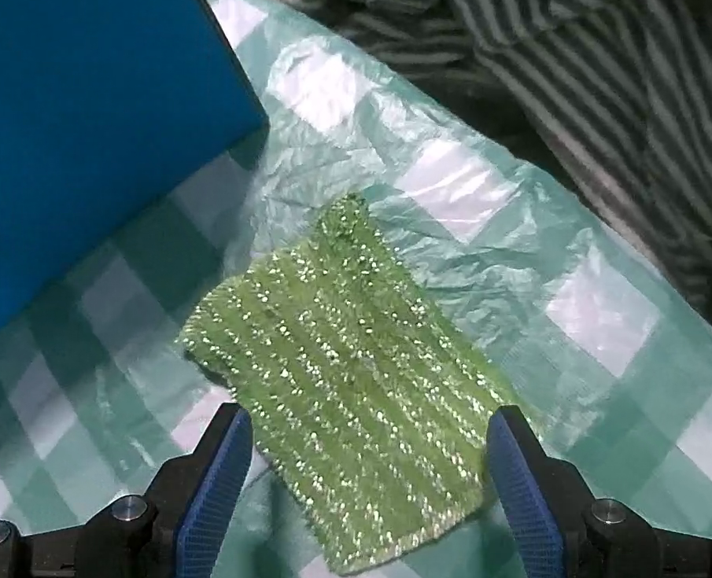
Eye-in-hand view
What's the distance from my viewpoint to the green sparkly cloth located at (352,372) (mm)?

143 millimeters

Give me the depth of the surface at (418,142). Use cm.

17.2 centimeters

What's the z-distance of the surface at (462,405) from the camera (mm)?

137 millimeters

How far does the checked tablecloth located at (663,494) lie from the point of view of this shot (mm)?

130 millimeters

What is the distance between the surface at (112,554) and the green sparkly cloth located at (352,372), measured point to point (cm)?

9.1 centimeters

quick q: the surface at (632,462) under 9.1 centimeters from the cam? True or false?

false

